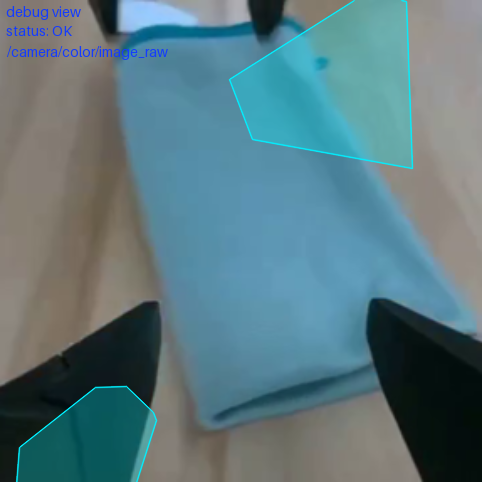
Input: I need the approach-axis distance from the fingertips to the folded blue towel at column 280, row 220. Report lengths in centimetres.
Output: 7.6 centimetres
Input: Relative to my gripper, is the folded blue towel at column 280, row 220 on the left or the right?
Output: right
